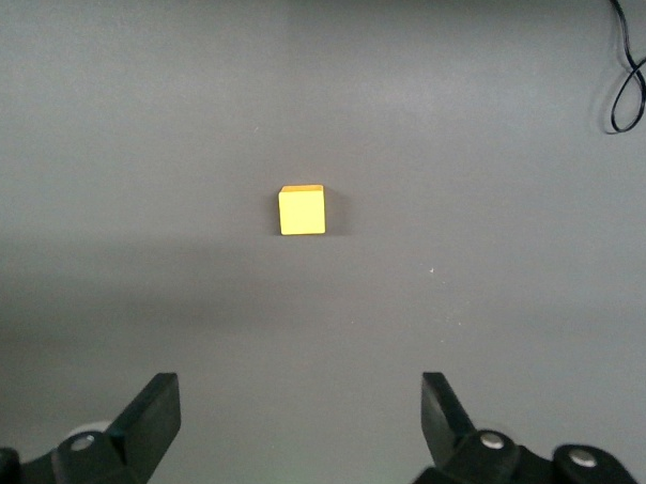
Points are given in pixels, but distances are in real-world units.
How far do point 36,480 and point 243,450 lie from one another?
57.0cm

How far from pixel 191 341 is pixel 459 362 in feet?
1.219

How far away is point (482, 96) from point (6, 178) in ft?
1.941

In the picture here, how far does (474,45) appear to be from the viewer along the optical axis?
1.558ft

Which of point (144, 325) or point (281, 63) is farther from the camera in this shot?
point (144, 325)

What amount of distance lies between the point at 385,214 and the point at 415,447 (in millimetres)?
356

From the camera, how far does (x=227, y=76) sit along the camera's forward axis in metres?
0.480

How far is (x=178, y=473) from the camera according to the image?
620 mm

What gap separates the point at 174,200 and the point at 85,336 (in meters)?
0.234

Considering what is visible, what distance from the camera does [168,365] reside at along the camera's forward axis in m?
0.574

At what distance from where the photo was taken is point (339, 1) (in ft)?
1.514

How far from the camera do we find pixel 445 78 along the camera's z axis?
19.04 inches

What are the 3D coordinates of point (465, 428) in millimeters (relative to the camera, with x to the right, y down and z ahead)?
(39, 52, 114)

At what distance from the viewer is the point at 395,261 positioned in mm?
539

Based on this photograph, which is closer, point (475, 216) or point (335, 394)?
point (475, 216)

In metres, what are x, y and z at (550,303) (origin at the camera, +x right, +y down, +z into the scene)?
(0.306, 0.083, 0.557)

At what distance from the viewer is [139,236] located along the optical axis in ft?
1.731

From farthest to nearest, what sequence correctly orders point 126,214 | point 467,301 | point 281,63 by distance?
point 467,301, point 126,214, point 281,63

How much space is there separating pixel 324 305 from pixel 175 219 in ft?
0.728

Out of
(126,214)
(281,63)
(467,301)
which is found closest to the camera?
(281,63)

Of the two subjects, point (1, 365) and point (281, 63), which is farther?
point (1, 365)

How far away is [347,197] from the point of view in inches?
20.39

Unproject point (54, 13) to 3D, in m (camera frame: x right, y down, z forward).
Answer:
(-0.305, -0.260, 0.461)
